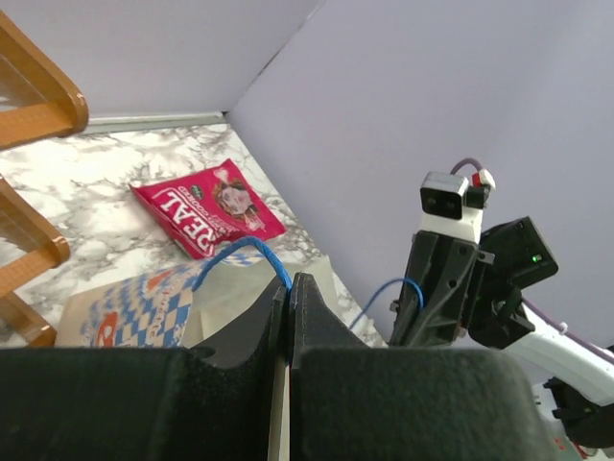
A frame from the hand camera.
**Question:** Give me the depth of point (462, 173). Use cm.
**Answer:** Approximately 78.2cm

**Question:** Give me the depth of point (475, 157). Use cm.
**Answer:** Approximately 76.9cm

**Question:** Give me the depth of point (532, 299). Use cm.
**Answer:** Approximately 79.9cm

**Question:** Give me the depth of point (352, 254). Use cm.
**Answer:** Approximately 95.7cm

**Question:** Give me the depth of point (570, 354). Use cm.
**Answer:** Approximately 46.8cm

